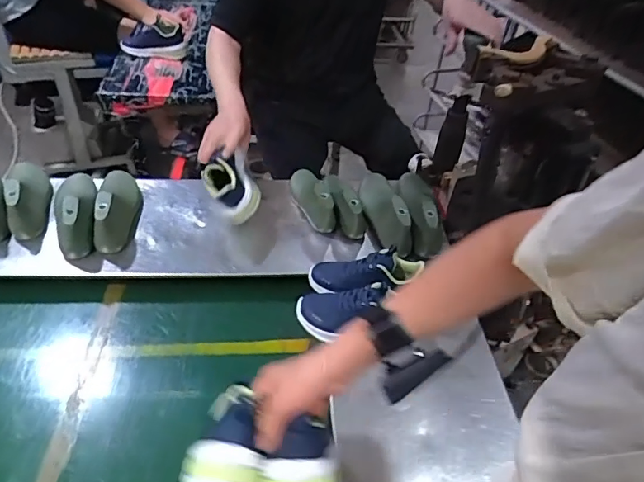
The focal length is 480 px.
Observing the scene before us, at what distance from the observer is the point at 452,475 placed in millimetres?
612

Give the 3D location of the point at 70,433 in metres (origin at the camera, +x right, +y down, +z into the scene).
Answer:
(-0.348, 0.267, 0.660)

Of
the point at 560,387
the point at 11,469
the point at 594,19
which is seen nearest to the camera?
the point at 560,387

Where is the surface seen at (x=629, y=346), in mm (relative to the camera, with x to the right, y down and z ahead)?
(170, 58, 264)

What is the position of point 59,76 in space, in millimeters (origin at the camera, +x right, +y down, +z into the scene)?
(-948, -596, 1724)

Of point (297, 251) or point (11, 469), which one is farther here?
point (297, 251)

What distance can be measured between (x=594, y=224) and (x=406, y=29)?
2.545 metres

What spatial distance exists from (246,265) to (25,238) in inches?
15.70

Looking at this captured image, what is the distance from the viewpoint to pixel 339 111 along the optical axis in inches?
49.20

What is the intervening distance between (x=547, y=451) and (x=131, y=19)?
1710mm

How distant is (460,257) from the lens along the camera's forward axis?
0.428 meters

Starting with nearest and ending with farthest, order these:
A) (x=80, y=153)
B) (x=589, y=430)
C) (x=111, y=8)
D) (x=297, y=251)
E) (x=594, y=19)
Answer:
(x=589, y=430), (x=297, y=251), (x=594, y=19), (x=111, y=8), (x=80, y=153)

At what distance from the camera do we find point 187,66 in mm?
1368

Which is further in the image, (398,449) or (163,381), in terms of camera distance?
(163,381)

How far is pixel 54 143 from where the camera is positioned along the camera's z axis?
72.95 inches

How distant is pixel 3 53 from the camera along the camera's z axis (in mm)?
1638

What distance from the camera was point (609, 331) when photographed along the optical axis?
0.957 feet

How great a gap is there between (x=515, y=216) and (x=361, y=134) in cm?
88.9

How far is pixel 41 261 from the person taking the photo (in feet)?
2.724

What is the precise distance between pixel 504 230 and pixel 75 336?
2.247 ft

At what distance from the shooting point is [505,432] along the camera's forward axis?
65.2cm

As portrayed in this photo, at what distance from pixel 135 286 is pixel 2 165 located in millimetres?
1727
